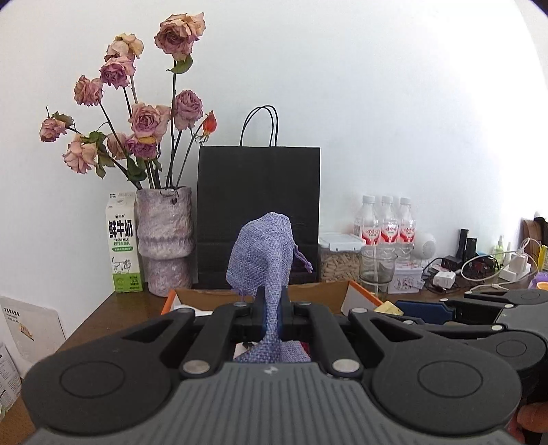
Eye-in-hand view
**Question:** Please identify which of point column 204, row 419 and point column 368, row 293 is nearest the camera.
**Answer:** point column 204, row 419

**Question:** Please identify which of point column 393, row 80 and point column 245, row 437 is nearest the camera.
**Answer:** point column 245, row 437

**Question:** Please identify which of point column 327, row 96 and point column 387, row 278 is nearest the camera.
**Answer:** point column 387, row 278

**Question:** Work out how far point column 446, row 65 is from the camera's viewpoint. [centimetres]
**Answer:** about 60.5 cm

